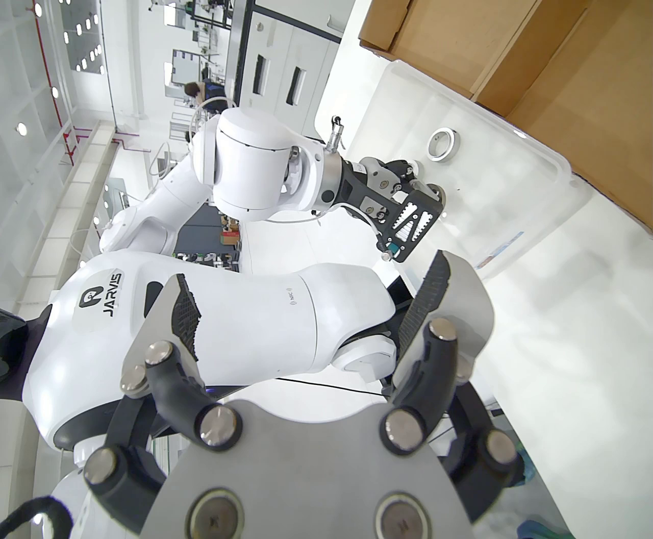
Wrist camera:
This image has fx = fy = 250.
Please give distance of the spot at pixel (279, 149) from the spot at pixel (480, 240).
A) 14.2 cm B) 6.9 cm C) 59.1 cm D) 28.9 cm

D

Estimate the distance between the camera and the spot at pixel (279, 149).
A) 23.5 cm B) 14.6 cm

A

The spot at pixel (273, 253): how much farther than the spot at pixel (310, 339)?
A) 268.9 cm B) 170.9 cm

A

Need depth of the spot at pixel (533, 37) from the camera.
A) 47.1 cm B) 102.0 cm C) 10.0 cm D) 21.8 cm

D

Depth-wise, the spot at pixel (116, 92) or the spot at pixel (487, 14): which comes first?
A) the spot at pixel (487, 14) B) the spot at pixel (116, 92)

A

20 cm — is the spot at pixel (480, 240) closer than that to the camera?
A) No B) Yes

A

